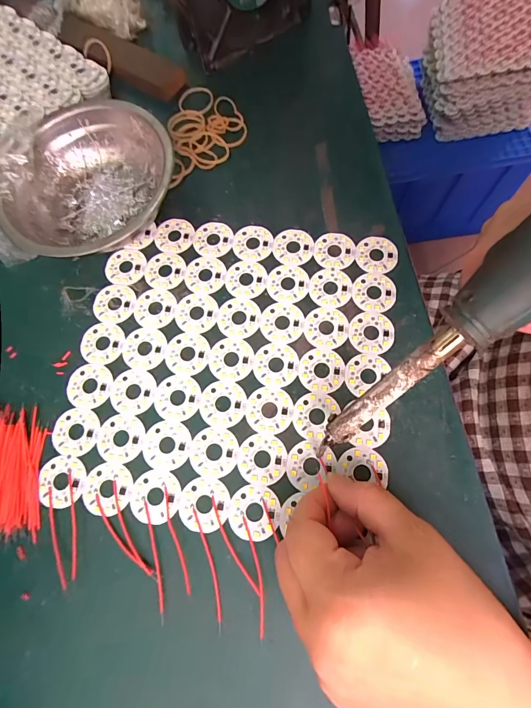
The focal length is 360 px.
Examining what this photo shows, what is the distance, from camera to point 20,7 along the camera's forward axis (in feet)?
1.171

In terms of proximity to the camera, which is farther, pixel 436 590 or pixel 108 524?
pixel 108 524

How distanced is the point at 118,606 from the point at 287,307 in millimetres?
208

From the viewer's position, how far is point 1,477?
0.731ft

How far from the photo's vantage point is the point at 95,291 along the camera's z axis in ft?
0.883

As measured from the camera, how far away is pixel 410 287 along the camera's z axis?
0.251m

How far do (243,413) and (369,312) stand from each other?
0.364ft

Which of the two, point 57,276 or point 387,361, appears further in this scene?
point 57,276

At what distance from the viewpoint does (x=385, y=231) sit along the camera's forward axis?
0.267 meters

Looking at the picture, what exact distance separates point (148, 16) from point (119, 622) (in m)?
0.509

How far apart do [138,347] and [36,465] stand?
0.097 meters

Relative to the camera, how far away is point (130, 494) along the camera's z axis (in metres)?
0.223

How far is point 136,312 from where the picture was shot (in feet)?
0.855

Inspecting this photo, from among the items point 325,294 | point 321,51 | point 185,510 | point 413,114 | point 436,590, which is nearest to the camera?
point 436,590

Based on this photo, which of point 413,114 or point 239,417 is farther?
point 413,114

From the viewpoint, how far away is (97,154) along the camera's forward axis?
292mm

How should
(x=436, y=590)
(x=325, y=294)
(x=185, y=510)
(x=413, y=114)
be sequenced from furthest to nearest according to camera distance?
(x=413, y=114)
(x=325, y=294)
(x=185, y=510)
(x=436, y=590)

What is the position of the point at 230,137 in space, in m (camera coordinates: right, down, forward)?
(-0.029, -0.184, 0.304)

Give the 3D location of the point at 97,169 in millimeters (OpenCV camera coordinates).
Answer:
(-138, -151, 297)

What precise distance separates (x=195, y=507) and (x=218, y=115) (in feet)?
1.024

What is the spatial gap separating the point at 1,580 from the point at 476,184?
1143mm

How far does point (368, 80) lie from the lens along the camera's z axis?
0.879m

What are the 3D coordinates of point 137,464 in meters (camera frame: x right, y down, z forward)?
(-0.081, 0.070, 0.228)
